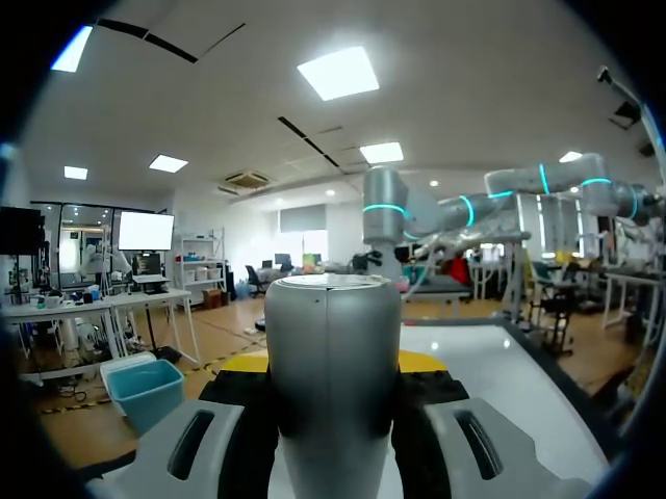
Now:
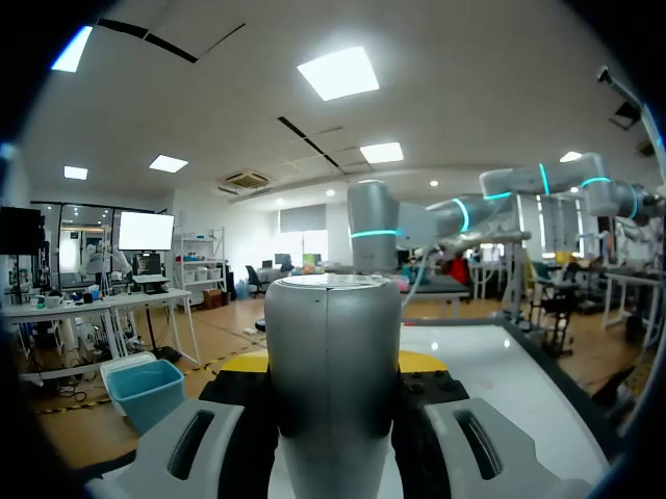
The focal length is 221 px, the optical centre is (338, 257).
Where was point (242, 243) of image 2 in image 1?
[242, 243]
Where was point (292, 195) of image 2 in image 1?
[292, 196]
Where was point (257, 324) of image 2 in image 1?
[257, 324]
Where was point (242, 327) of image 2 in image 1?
[243, 328]
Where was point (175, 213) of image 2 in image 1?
[175, 213]
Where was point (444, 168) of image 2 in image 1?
[444, 169]
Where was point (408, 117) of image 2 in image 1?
[408, 118]
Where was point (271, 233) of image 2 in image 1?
[271, 233]
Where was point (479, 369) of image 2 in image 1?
[478, 369]
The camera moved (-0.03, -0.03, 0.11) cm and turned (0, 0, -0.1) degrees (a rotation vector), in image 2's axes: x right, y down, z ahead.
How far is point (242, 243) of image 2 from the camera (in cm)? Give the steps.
Same point in image 1: (242, 243)
Lens distortion: small
Without the rotation = (242, 243) rotated by (0, 0, 0.1) degrees = (242, 243)
Parallax in x = 242 - 242 = 0 px, too small to triangulate
Depth by eye ≈ 516.2 cm
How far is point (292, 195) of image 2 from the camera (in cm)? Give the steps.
Same point in image 1: (292, 196)
Lens distortion: small
Without the rotation = (292, 196) rotated by (0, 0, 0.1) degrees = (292, 196)
Parallax in y = 196 - 195 = 1 px, too small to triangulate
Depth by eye ≈ 488.5 cm
